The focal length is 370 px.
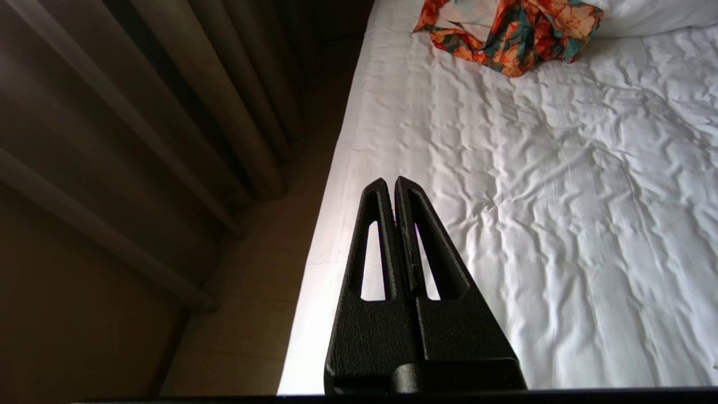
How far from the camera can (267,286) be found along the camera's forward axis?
1.38m

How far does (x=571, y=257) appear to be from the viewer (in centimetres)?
60.6

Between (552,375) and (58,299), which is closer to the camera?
(552,375)

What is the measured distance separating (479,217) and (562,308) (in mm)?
205

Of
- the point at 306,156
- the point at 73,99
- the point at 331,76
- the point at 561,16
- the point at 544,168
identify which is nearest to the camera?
the point at 544,168

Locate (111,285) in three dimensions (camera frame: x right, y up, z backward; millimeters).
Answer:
(-781, -244, -1150)

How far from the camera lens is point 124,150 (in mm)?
1143

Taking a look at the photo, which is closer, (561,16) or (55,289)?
(561,16)

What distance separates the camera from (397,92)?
2.998ft

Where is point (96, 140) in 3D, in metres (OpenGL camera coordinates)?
(-0.771, 0.204, -1.067)

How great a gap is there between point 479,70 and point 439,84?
0.353ft

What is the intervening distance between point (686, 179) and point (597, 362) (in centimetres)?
39.0

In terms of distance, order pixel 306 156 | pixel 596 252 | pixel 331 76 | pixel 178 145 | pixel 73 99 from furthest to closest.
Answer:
1. pixel 331 76
2. pixel 306 156
3. pixel 178 145
4. pixel 73 99
5. pixel 596 252

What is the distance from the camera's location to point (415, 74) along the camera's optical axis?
3.089 ft

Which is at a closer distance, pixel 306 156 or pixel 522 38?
pixel 522 38

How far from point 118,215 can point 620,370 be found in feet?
4.29

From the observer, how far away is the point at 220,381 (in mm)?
1225

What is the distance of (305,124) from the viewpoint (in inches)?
70.50

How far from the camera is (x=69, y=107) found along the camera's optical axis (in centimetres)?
100.0

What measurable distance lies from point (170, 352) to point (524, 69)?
145.3 centimetres

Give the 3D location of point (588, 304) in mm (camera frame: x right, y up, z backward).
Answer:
(360, -149, -556)

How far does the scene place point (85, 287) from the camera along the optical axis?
1.09 metres

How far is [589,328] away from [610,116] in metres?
0.47
